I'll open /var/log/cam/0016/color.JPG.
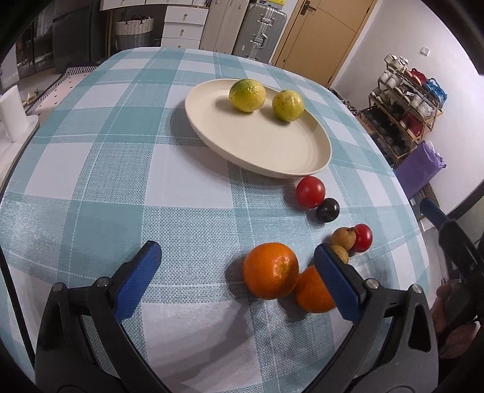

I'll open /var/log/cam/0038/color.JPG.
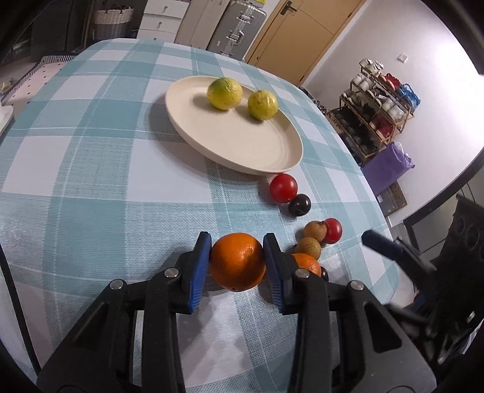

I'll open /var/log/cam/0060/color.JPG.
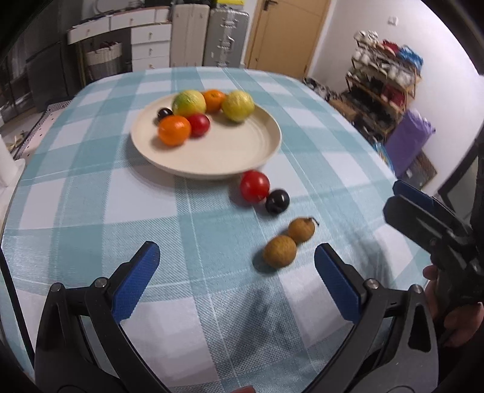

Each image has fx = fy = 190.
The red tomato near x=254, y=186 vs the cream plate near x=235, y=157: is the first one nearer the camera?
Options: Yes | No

Yes

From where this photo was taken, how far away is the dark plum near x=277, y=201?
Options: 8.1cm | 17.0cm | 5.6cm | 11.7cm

17.0cm

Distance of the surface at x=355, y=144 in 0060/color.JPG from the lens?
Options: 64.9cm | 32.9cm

32.9cm

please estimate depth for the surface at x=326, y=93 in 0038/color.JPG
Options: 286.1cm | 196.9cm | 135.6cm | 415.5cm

196.9cm

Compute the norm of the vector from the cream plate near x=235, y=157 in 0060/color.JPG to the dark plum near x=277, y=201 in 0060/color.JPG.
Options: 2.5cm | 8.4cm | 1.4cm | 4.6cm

8.4cm

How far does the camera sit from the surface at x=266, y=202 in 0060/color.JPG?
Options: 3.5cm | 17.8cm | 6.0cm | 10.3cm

17.8cm

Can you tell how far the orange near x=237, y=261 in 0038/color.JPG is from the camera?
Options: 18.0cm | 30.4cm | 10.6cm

10.6cm

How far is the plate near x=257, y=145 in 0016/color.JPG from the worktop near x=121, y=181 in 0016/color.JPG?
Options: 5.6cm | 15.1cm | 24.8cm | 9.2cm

15.1cm

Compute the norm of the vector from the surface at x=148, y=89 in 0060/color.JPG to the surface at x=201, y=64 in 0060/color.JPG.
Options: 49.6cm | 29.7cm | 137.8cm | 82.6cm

137.8cm

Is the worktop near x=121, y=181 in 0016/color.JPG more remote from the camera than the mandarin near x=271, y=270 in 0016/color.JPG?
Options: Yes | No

Yes

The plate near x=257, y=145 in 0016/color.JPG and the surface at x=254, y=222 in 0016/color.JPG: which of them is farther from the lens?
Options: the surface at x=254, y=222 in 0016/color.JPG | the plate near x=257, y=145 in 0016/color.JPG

the plate near x=257, y=145 in 0016/color.JPG

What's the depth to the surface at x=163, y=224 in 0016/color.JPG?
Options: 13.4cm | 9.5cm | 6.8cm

13.4cm

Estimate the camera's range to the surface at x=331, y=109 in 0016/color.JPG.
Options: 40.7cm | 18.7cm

40.7cm

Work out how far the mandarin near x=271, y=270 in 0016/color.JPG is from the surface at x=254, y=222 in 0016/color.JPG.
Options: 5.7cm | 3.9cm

5.7cm

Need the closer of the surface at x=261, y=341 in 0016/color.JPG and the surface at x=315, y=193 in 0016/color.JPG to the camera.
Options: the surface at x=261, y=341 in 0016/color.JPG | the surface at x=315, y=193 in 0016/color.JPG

the surface at x=261, y=341 in 0016/color.JPG

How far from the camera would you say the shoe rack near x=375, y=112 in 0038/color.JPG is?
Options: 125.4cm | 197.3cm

125.4cm

